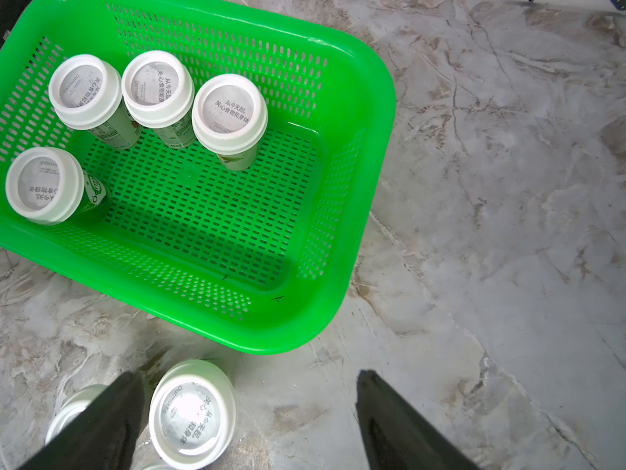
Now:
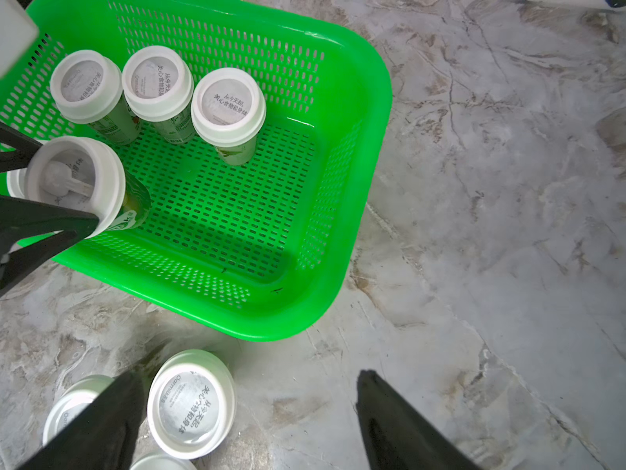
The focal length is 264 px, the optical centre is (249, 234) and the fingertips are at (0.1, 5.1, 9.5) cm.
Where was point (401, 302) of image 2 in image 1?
[403, 310]
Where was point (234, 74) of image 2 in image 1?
[235, 81]
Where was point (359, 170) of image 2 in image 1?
[363, 180]
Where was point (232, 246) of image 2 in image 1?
[233, 253]
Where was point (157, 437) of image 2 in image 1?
[158, 448]
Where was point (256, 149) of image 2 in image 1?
[257, 155]
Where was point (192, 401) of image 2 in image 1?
[193, 412]
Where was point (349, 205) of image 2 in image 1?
[352, 216]
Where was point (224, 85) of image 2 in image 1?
[225, 92]
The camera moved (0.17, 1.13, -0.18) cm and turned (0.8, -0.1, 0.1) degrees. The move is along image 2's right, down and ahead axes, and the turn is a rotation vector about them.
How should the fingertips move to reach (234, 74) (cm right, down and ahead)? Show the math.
Match in image 1: (235, 81)
Lens distortion: small, but non-square pixels can throw off triangulation
Estimated depth ≈ 25.2 cm
Right of the camera ≈ -1.5 cm
Down from the camera ≈ -14.2 cm
Offset = (right, down, depth) - fingertips = (-1.5, -14.2, 25.2) - (0.1, 5.1, 9.5) = (-1.6, -19.3, 15.7) cm
Would the fingertips close on that exact spot? no
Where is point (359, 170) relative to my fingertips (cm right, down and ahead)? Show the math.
Match in image 1: (363, 180)
Lens distortion: small, but non-square pixels can throw off triangulation
Estimated depth ≈ 21.2 cm
Right of the camera ≈ 8.9 cm
Down from the camera ≈ -4.8 cm
Offset = (right, down, depth) - fingertips = (8.9, -4.8, 21.2) - (0.1, 5.1, 9.5) = (8.8, -9.9, 11.7) cm
Would the fingertips close on that exact spot? no
